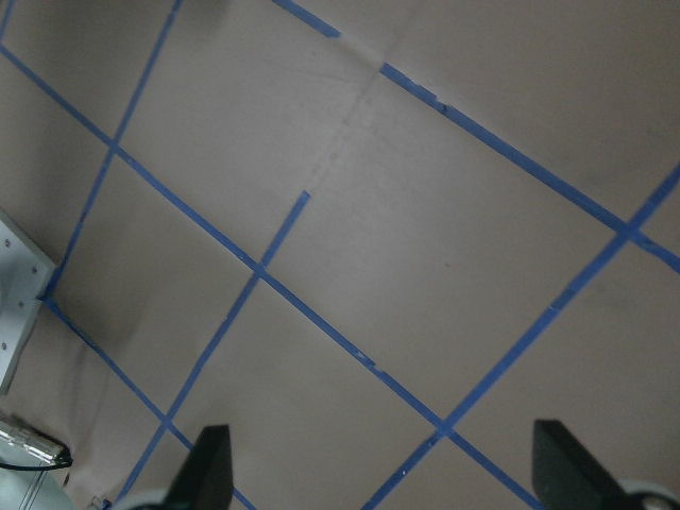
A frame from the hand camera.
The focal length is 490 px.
The camera is separated from pixel (x=451, y=174) by forty-four centimetres.
The depth gap between pixel (x=625, y=148) and the farther pixel (x=53, y=199) is twenty-six centimetres.
The real-world distance between pixel (x=508, y=159) and pixel (x=197, y=350) is approximately forty centimetres.
